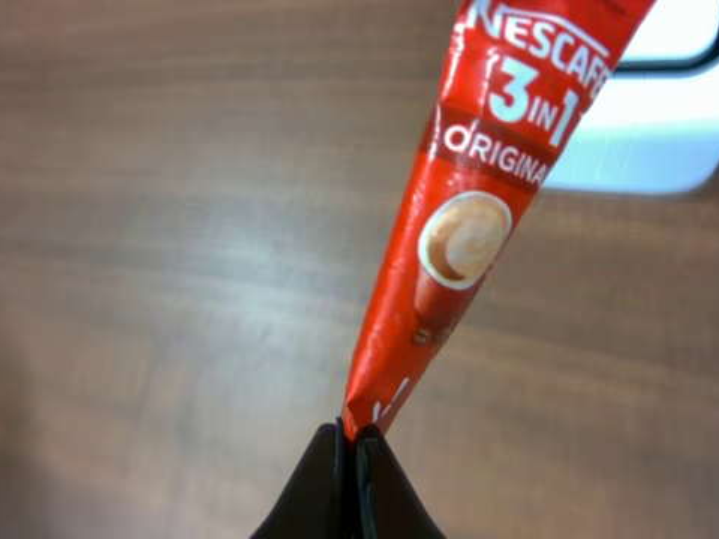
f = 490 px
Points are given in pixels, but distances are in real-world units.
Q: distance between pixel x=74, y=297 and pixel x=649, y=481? approximately 0.363 m
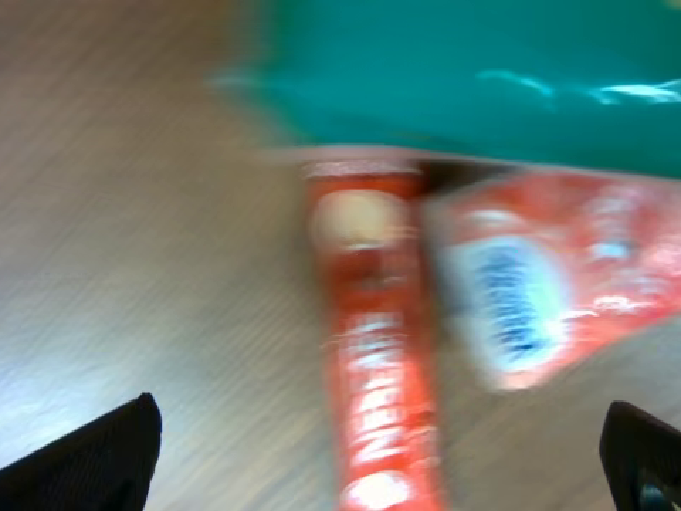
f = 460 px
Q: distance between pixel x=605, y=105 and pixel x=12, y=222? approximately 0.185 m
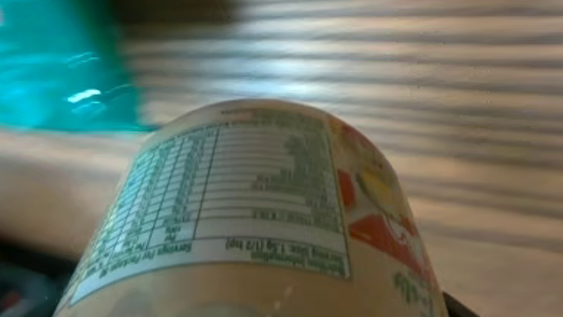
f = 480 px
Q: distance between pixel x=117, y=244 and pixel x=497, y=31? approximately 0.128 m
